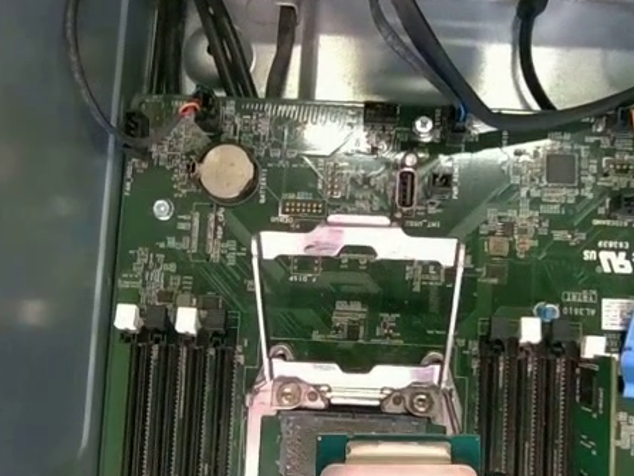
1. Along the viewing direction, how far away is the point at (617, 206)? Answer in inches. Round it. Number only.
8
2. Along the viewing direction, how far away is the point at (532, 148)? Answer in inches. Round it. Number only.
8
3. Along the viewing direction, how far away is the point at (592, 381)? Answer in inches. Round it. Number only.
7
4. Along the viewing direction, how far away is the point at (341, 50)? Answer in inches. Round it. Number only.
9
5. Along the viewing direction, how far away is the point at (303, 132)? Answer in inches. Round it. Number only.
8
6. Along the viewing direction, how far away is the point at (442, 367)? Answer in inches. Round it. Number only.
7
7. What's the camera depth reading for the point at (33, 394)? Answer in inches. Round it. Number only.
7
